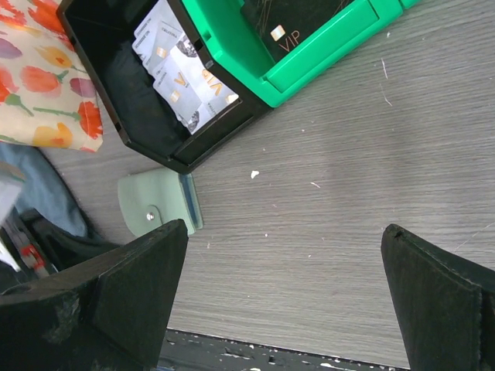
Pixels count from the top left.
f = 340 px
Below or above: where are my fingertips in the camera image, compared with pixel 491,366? Above.
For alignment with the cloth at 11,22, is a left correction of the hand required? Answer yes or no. Yes.
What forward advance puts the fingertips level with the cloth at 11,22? ~20 centimetres.
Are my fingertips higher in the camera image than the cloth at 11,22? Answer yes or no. No.
